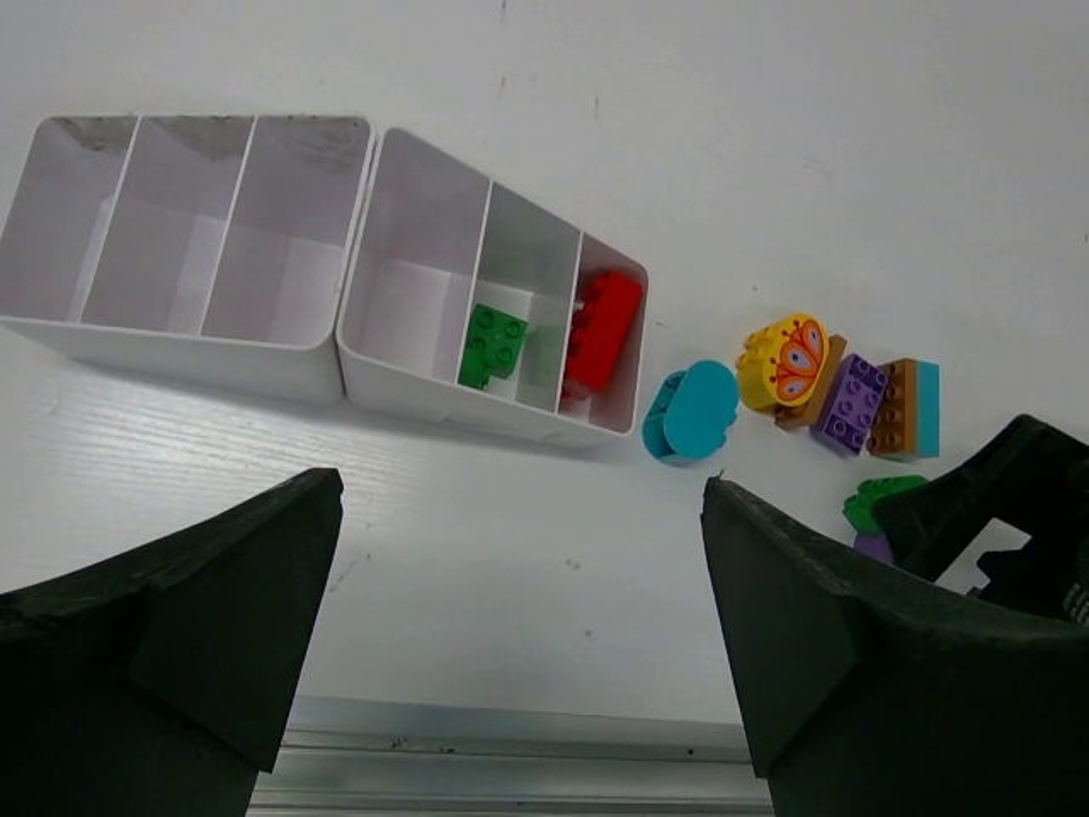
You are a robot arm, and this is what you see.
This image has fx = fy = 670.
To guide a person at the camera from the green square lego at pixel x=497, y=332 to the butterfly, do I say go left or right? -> Right
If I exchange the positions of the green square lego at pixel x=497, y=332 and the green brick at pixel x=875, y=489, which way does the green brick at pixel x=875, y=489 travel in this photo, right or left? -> Left
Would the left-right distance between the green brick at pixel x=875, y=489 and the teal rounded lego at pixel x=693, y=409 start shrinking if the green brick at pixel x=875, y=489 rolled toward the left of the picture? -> Yes
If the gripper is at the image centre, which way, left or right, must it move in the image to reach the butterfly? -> Right
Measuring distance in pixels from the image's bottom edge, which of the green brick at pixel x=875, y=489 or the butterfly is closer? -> The green brick
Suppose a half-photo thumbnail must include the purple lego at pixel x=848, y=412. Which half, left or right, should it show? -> Right
